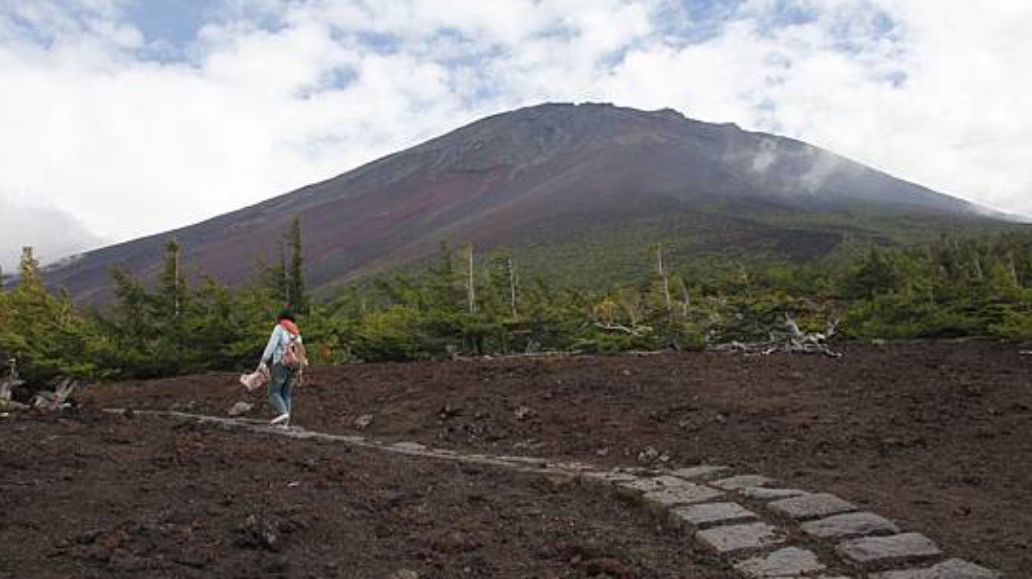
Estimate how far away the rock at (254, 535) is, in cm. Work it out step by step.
Edges: (234, 532), (279, 532)
Actual size ≈ 25.2 cm
Size in pixels = 279 - 234 = 45 px
Focal length ≈ 790 px
Depth = focal length · actual size / size in pixels = 790 · 25.2 / 45 = 442.4 cm
